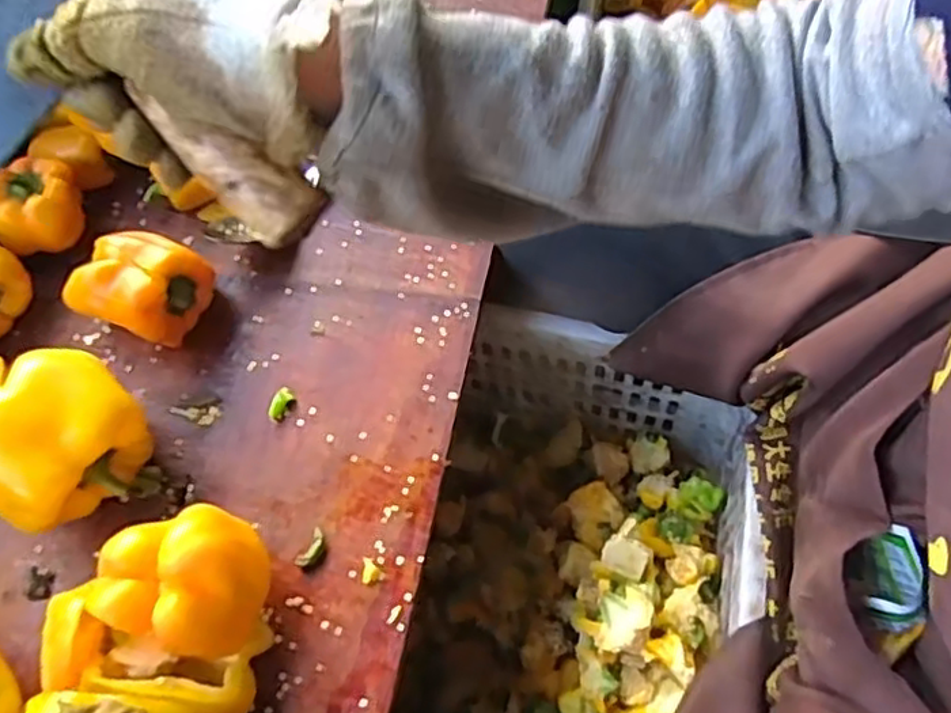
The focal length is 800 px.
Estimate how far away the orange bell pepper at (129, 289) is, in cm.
57.2
